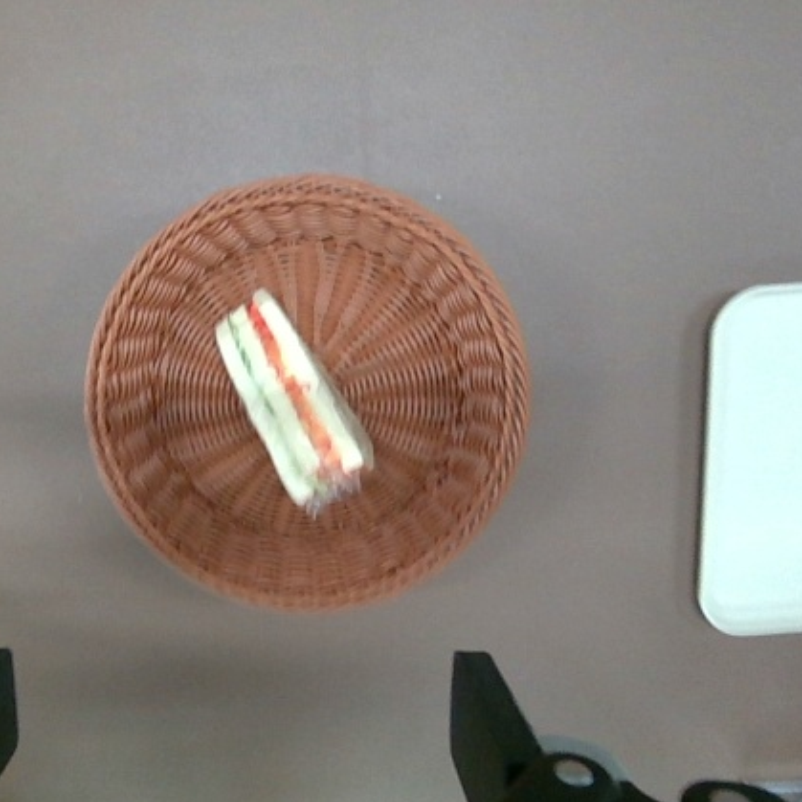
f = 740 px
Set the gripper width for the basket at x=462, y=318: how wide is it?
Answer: 0.291 m.
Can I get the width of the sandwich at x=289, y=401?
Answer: 0.052 m.
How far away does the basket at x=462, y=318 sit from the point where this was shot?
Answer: 0.503 m.
